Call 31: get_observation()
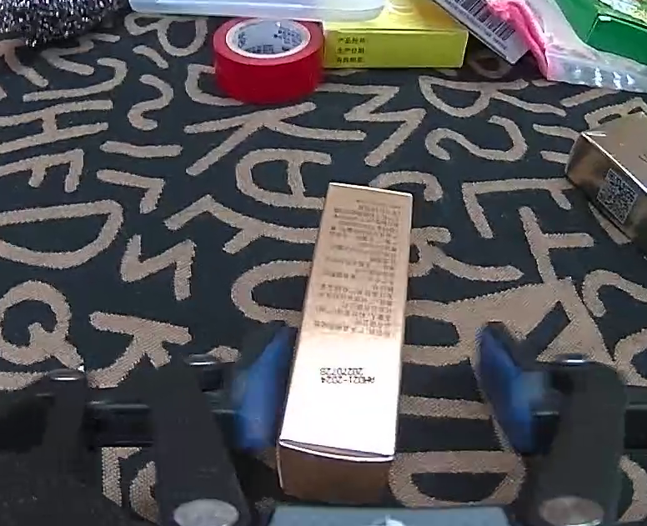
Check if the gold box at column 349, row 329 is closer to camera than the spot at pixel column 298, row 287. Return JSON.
{"estimate": true}
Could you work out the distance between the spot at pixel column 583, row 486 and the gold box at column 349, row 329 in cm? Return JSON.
{"estimate_cm": 8.0}
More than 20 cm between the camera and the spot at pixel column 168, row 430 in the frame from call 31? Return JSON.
{"estimate": false}
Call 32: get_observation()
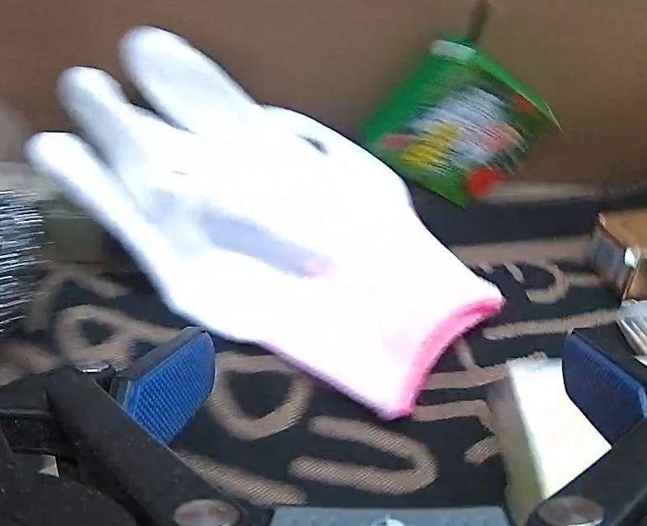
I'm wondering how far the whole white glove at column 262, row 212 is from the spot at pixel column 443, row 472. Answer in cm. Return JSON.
{"estimate_cm": 9.7}
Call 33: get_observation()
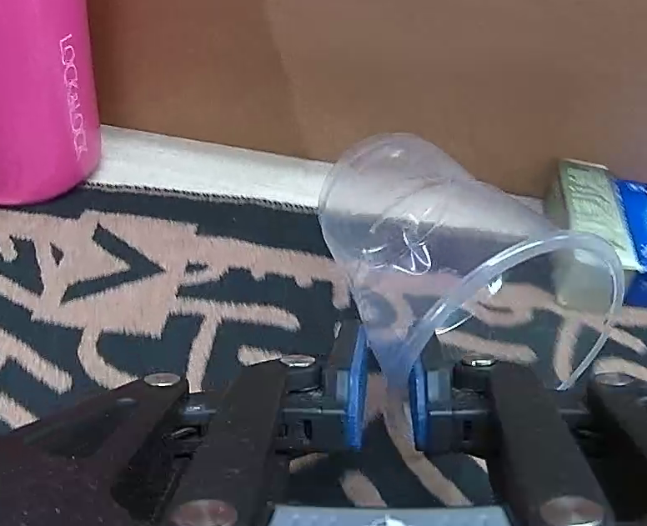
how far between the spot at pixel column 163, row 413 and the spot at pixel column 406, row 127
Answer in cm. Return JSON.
{"estimate_cm": 16.5}
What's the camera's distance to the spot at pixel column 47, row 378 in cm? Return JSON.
{"estimate_cm": 16.5}
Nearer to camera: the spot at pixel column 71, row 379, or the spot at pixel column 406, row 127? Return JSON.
{"estimate": "spot at pixel column 71, row 379"}
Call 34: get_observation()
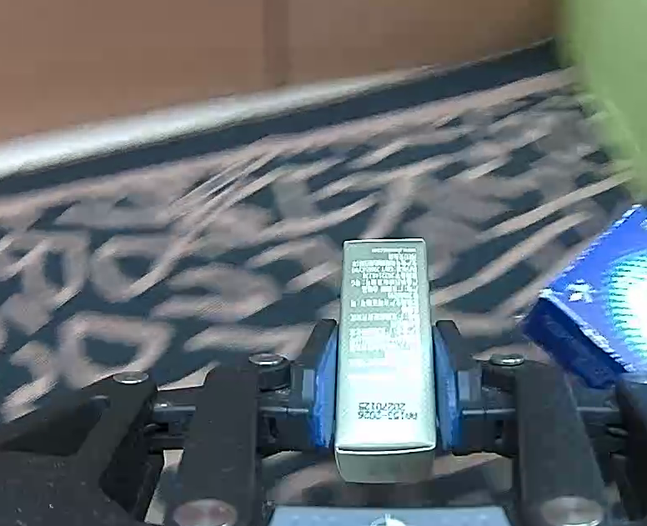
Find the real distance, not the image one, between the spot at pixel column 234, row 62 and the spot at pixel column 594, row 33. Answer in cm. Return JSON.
{"estimate_cm": 19.6}
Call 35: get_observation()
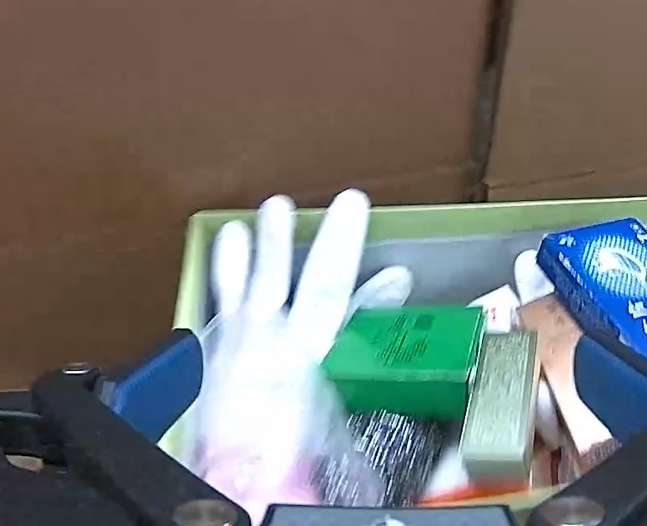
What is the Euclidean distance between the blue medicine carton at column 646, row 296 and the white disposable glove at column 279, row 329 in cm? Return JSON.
{"estimate_cm": 15.8}
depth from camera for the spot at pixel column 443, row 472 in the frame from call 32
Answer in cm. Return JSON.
{"estimate_cm": 17.6}
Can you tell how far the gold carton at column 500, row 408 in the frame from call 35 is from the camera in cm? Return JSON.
{"estimate_cm": 22.6}
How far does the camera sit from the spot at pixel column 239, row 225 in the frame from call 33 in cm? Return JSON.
{"estimate_cm": 21.5}
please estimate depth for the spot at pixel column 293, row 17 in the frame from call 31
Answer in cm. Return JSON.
{"estimate_cm": 24.3}
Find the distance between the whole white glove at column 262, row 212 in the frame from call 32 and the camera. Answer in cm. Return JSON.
{"estimate_cm": 19.2}
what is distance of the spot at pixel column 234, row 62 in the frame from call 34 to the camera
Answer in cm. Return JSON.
{"estimate_cm": 31.4}
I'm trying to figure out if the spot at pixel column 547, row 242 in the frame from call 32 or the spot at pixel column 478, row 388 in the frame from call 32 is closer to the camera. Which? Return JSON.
{"estimate": "spot at pixel column 478, row 388 in the frame from call 32"}
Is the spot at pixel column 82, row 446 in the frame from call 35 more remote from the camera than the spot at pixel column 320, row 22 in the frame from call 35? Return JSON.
{"estimate": false}
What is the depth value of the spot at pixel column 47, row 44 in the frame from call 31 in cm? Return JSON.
{"estimate_cm": 26.9}
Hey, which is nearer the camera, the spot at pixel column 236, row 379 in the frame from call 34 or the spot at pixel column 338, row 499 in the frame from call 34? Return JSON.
{"estimate": "spot at pixel column 236, row 379 in the frame from call 34"}
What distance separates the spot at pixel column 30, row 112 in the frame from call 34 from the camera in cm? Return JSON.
{"estimate_cm": 29.7}
